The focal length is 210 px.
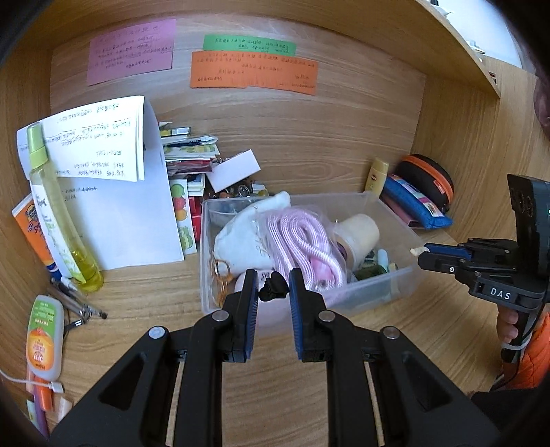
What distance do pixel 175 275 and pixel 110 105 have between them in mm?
207

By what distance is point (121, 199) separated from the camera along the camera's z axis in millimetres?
186

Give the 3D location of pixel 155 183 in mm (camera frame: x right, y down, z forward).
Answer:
(-123, -42, 191)

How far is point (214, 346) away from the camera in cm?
5.9

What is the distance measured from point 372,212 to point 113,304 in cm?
38.7

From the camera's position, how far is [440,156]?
368 millimetres

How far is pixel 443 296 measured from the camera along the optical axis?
23.8cm

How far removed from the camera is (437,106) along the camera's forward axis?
13.02 inches

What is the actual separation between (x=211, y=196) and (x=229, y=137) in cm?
10.5

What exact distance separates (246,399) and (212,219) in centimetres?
21.5

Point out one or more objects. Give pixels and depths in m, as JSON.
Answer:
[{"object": "small black clip", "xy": [273, 290], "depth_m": 0.114}]

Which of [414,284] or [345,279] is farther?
[414,284]

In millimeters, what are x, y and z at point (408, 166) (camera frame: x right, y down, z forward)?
(307, -132, 407)

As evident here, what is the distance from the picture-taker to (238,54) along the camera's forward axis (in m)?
0.233

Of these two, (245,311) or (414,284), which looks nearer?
(245,311)

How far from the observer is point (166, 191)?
20.2cm

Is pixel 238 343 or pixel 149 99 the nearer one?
pixel 238 343

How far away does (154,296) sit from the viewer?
0.689 ft
